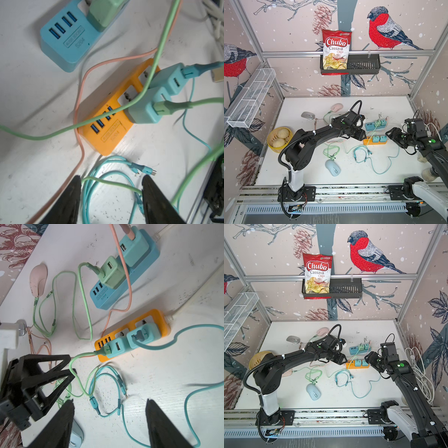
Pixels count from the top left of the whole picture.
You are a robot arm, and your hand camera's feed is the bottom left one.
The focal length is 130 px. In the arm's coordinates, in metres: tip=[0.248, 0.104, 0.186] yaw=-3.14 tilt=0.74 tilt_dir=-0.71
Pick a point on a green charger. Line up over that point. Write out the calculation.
Green charger: at (111, 272)
Where the gripper would land: (163, 362)
Offset right in the image ≈ -0.065 m
Offset up in the image ≈ 0.146 m
Image right, in the arm's axes = (cos(yaw), sin(yaw)) = (cos(-3.14), sin(-3.14)) = (-1.000, -0.002)
Image up, in the arm's axes = (-sin(yaw), cos(yaw)) = (0.002, -1.000)
Move = offset right · image right + offset up · image up = -0.065 · (-1.000, -0.002) + 0.146 · (0.002, -1.000) = (0.065, -0.146) m
Target = tip + move = (0.248, 0.104) + (0.065, -0.146) = (0.313, -0.042) m
Distance to move = √(0.065² + (-0.146)²) = 0.160 m
Lined up to begin with (within 0.02 m)? 0.160 ≥ 0.02, so no
